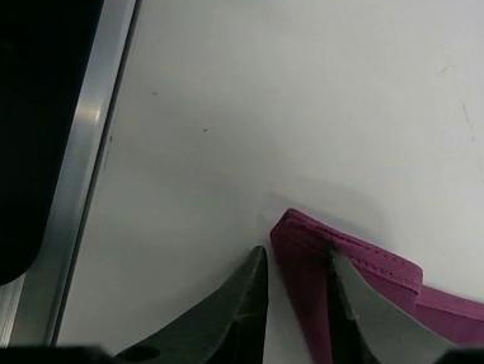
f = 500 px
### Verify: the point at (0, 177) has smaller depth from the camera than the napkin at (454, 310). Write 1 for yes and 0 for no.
1

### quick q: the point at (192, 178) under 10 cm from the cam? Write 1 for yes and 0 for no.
0

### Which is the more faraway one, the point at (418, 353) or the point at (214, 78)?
the point at (214, 78)

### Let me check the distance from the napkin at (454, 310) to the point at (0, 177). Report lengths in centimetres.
18.5 cm

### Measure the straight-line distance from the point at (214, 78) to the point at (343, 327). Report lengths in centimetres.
7.9 cm

